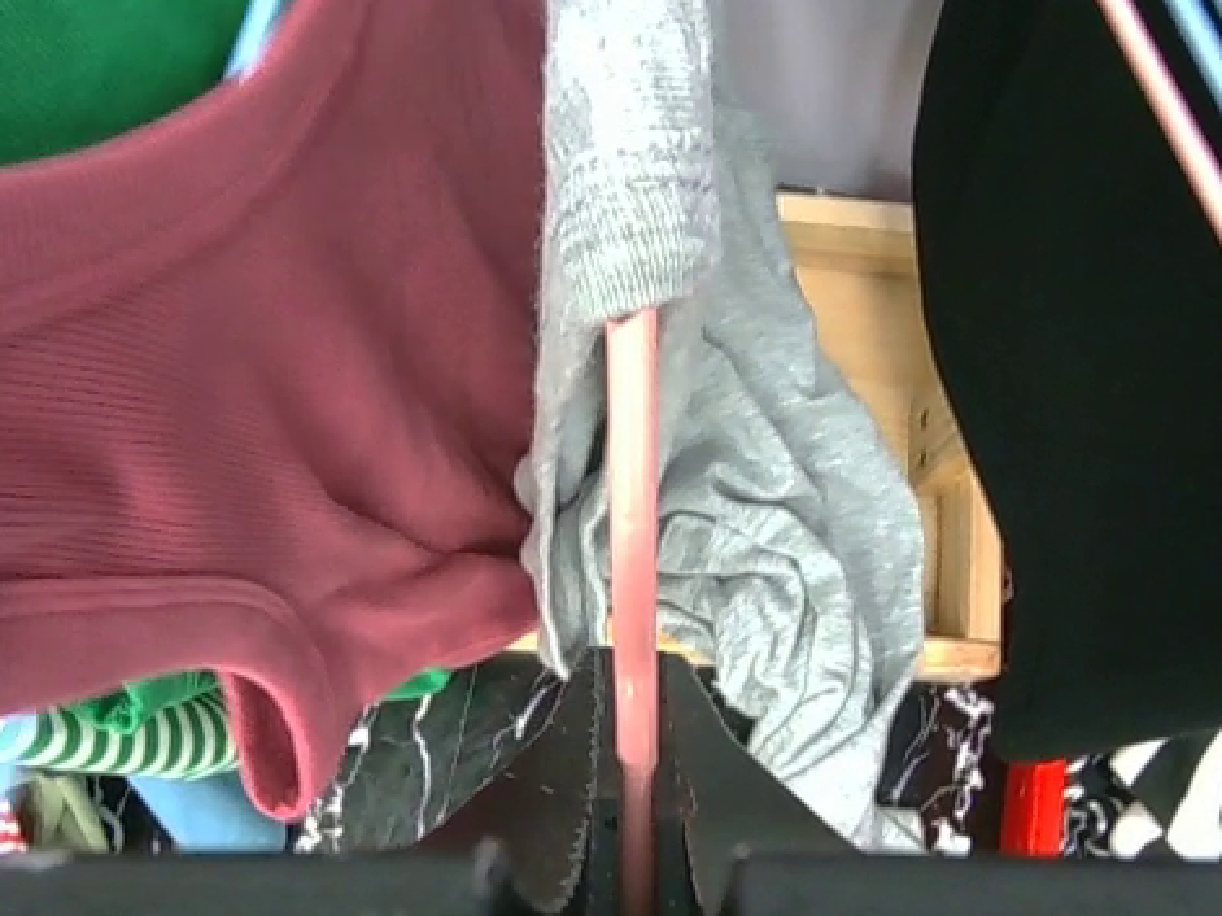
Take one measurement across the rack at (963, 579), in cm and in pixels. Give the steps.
True size ≈ 25.4 cm
Opposite edges: (839, 197), (985, 679)
Size in the image = √((985 − 839)² + (679 − 197)²) = 504 px
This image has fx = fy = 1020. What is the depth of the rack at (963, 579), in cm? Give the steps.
Depth = focal length × true size / size in the image = 1020 × 25.4 / 504 = 51.4 cm
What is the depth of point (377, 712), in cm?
50.1
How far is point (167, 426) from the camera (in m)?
0.167
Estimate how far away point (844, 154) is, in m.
0.545
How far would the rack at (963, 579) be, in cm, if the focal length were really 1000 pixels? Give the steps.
Depth = focal length × true size / size in the image = 1000 × 25.4 / 504 = 50.4 cm
